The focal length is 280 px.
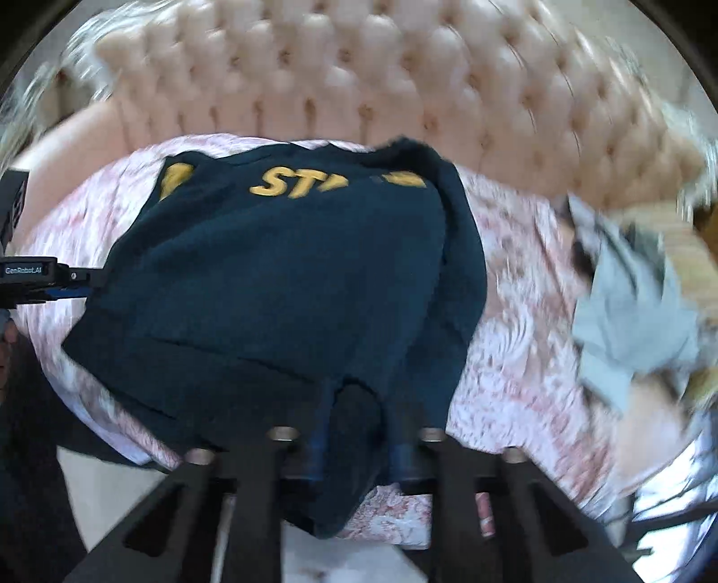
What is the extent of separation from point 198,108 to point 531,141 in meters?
0.81

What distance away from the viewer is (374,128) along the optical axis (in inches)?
20.41

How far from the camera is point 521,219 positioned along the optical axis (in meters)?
0.41

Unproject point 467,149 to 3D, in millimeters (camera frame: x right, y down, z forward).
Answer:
(258, -362, 528)

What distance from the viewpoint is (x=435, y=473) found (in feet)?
0.21

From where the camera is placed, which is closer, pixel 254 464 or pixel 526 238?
pixel 254 464

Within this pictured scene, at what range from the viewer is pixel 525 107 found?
411 millimetres

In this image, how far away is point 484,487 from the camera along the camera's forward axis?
61 mm

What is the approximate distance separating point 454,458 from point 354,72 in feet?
2.06

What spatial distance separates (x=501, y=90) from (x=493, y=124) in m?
0.09

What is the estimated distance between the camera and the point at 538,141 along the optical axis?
17.93 inches

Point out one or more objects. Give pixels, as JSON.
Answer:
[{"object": "bed", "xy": [530, 359]}]

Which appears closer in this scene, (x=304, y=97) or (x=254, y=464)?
(x=254, y=464)

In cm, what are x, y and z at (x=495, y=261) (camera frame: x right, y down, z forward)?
(17.4, -5.5, 31.3)

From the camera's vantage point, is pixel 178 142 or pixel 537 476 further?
pixel 178 142

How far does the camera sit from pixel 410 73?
411mm

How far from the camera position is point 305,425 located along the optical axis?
3.19 inches

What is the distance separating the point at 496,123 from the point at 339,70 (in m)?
0.36
